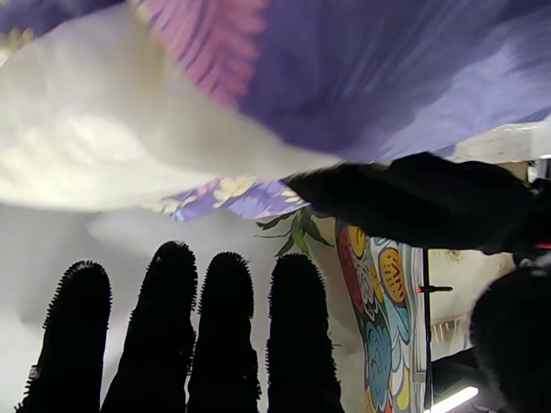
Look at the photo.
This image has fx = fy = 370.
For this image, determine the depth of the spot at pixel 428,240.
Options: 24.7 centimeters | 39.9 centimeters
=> 24.7 centimeters
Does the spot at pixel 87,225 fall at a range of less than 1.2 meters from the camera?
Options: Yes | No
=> Yes
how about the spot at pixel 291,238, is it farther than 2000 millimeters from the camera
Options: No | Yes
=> No
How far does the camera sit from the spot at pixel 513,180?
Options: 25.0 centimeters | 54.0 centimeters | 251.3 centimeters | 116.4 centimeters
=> 25.0 centimeters
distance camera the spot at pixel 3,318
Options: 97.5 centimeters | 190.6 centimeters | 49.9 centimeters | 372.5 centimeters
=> 49.9 centimeters
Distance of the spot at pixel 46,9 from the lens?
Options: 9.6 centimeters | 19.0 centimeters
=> 19.0 centimeters
